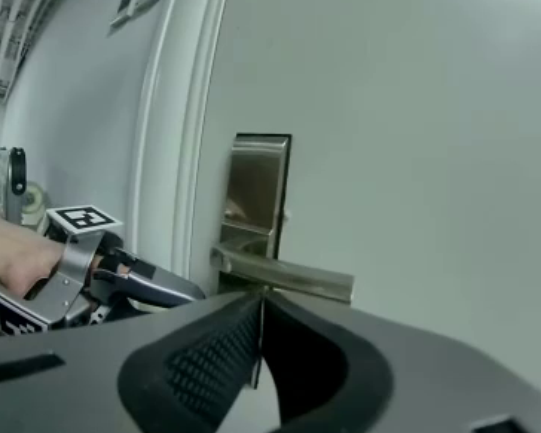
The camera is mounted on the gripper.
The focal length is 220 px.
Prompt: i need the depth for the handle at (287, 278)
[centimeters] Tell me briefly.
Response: From the lens, the handle at (287, 278) is about 17.5cm away.

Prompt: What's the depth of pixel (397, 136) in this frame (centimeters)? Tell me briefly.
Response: The depth of pixel (397, 136) is 18.5cm.

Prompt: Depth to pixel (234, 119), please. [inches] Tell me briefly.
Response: The range from the camera to pixel (234, 119) is 10.1in.

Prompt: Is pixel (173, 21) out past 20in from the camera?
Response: no

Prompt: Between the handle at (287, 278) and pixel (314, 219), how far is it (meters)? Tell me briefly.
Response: The actual distance between pixel (314, 219) and the handle at (287, 278) is close to 0.077m.

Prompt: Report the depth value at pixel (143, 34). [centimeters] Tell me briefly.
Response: From the viewpoint of this photo, pixel (143, 34) is 32.0cm away.

